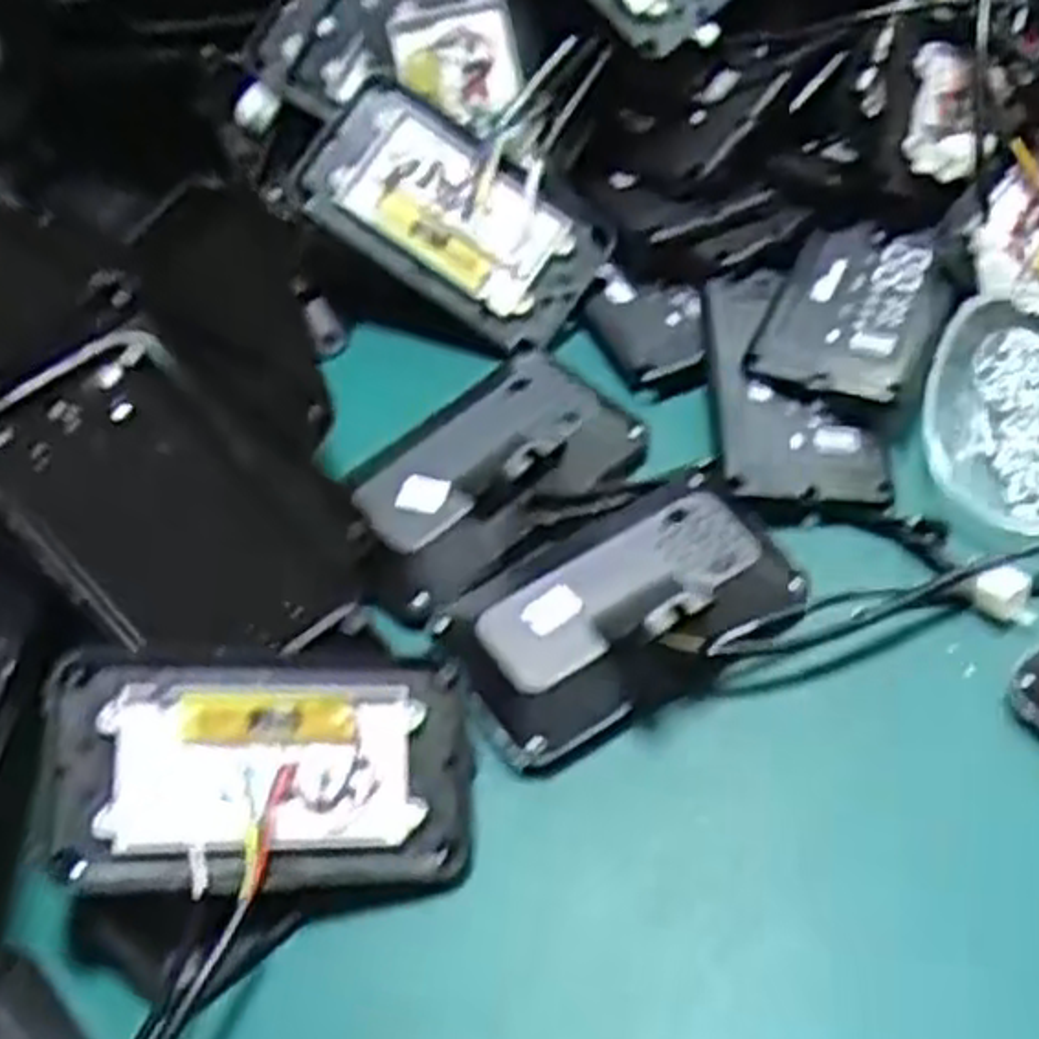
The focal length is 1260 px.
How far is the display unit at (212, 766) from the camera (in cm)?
49.6
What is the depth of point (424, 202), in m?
0.661
